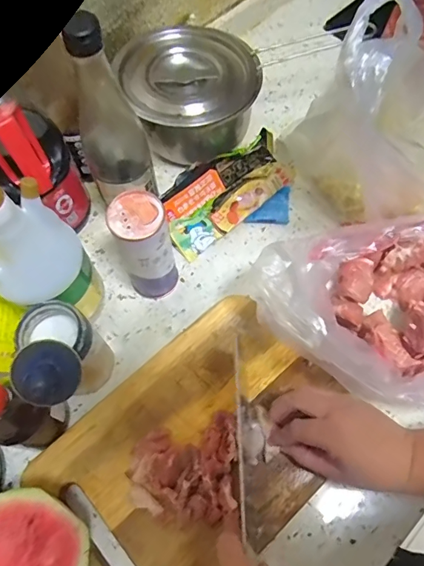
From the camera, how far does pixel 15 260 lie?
14.96 inches

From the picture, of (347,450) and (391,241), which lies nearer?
(347,450)

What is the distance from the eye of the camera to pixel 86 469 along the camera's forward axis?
428mm

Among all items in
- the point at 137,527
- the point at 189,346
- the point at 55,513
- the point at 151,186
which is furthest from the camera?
the point at 151,186

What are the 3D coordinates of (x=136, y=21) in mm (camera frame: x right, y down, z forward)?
(-94, -325, 556)

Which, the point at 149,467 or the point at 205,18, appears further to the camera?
the point at 205,18

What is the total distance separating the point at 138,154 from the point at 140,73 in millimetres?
110

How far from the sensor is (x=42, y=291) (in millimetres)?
405

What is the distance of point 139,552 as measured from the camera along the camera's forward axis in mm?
401

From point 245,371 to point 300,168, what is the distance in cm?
28.2

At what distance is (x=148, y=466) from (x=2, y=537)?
0.425 ft

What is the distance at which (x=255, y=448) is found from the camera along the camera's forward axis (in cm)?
43.3

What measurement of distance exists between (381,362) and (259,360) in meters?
0.128

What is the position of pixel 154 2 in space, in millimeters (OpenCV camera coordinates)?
(-74, -357, 571)

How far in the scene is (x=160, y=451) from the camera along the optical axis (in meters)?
0.418

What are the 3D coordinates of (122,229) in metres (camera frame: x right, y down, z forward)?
(-0.081, -0.049, 0.407)

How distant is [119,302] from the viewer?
52.2 centimetres

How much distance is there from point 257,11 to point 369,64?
0.540 meters

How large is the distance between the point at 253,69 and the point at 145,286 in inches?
11.49

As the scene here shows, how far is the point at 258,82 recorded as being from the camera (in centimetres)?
53.4

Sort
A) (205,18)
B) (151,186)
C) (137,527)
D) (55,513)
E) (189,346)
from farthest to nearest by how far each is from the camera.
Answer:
(205,18) > (151,186) > (189,346) > (137,527) > (55,513)

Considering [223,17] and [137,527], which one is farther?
[223,17]

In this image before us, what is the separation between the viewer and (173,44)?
21.03 inches
